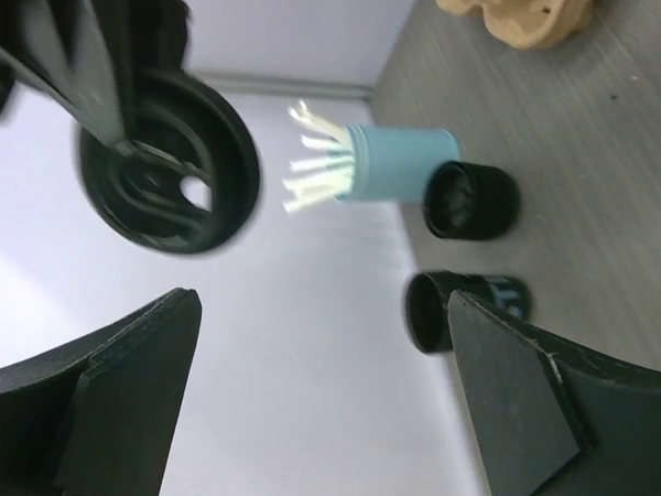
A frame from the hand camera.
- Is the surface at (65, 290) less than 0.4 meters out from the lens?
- nope
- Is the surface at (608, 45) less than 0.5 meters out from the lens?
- yep
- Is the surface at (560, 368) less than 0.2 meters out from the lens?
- yep
